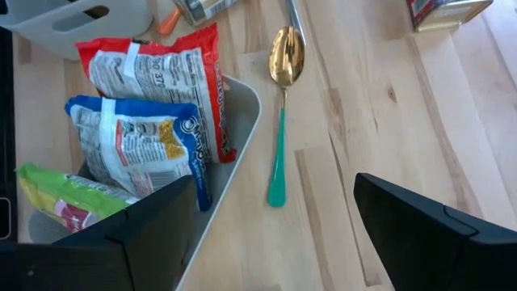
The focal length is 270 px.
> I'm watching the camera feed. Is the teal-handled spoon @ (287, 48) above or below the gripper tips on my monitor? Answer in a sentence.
The teal-handled spoon @ (287, 48) appears above the gripper tips in the photo.
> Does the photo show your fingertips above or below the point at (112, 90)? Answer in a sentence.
The fingertips appear below the point at (112, 90) in the photo.
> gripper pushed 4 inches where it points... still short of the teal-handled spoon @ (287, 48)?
Yep.
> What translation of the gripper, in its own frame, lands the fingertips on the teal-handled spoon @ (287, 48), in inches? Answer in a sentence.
You'd move 0.9 inches right, 2.1 inches up and 8.4 inches forward.
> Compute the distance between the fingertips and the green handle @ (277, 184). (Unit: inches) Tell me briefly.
Close to 7.2 inches.
